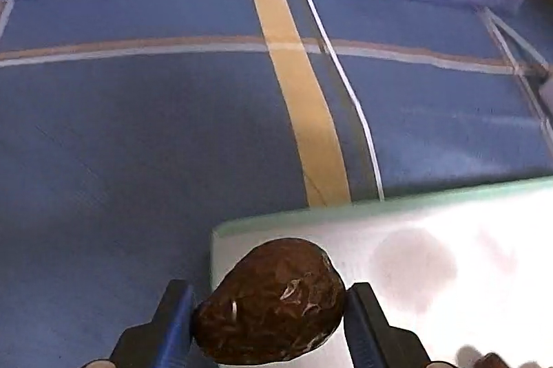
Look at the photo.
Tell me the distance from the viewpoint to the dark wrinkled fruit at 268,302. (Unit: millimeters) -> Somewhere near 106 millimeters.
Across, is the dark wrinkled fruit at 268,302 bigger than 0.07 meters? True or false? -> false
